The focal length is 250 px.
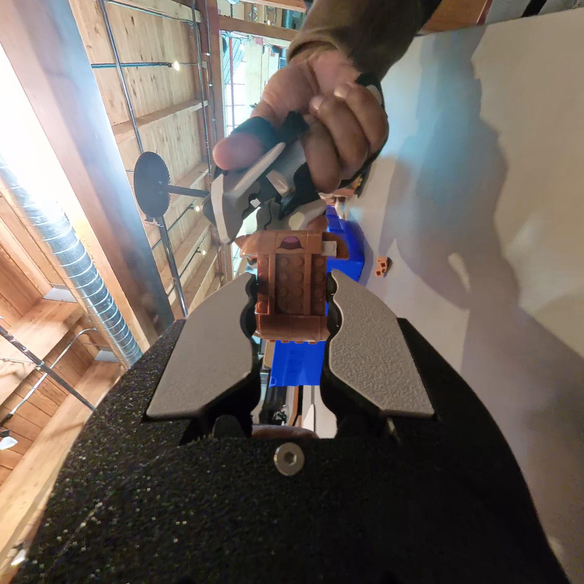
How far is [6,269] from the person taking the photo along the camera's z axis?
7.305 ft

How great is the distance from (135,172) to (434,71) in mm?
1742

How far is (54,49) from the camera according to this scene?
5.088 feet

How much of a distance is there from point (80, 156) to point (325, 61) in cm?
263.5

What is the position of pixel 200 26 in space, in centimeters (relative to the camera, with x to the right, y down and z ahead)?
(-162.2, -469.0, 433.5)

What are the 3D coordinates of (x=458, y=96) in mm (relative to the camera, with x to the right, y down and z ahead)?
(116, -137, 171)

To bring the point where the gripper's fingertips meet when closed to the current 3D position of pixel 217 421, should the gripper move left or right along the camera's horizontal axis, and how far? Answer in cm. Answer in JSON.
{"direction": "left", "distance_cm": 1.7}

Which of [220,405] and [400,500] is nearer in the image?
[400,500]

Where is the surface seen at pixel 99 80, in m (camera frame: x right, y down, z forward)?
(-2.268, -2.501, 2.893)

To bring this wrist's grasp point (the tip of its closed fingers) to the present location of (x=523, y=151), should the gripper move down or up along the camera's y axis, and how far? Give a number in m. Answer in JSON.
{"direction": "up", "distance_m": 0.056}

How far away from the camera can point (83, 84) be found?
65.61 inches

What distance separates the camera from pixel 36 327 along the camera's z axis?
239.3 centimetres

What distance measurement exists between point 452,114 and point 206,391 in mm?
234

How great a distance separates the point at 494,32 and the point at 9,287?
348.8 cm

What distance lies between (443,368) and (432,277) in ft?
0.376

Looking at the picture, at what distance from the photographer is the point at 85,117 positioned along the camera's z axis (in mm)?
1793

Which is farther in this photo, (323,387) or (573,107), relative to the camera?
(573,107)

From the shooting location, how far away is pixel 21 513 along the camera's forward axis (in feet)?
7.688

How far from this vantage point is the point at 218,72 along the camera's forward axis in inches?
187.16

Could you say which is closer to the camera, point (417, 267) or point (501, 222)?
point (501, 222)

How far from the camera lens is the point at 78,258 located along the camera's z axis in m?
2.003

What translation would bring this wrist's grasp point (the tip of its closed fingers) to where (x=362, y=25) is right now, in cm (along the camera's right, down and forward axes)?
(5.0, -17.5, 2.5)

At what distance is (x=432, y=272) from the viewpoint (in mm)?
171

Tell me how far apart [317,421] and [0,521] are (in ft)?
12.507

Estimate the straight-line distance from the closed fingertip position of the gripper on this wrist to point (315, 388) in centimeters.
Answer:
47.1

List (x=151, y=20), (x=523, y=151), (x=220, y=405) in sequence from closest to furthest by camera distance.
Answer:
(x=220, y=405)
(x=523, y=151)
(x=151, y=20)

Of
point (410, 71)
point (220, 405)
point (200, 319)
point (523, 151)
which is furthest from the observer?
point (410, 71)
